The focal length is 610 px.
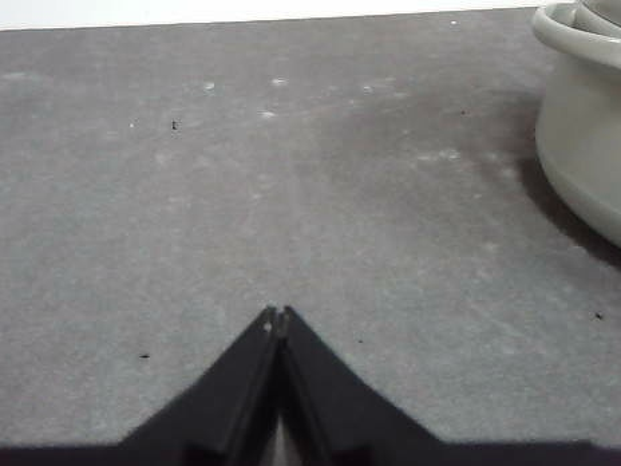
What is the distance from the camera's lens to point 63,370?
0.273 m

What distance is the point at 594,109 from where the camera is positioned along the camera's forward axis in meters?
0.315

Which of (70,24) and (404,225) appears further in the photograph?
(70,24)

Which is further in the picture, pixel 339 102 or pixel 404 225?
pixel 339 102

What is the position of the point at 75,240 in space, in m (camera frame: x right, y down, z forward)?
(-0.138, 0.004, 0.351)

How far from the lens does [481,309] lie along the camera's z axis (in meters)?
0.313

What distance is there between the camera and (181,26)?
0.696m

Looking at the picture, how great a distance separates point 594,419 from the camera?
0.261 m

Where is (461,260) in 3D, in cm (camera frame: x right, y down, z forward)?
(8.3, 1.5, 34.4)

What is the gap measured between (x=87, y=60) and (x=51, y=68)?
37 mm

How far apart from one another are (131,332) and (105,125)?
9.53 inches

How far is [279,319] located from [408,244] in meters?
0.241

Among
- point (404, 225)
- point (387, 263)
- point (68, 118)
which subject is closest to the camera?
point (387, 263)

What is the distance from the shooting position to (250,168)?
0.425 meters

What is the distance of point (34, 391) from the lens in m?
0.263

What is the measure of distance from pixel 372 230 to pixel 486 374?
0.115 meters

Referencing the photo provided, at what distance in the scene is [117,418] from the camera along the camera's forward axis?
25.3 centimetres

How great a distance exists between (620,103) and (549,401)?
0.144 meters

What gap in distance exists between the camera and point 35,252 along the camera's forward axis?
0.342m

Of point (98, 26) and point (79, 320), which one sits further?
point (98, 26)

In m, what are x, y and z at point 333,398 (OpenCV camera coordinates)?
(0.003, 0.024, 0.092)

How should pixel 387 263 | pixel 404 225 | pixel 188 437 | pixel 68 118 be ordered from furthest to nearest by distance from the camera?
pixel 68 118
pixel 404 225
pixel 387 263
pixel 188 437

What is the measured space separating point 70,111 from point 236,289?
27.6 centimetres
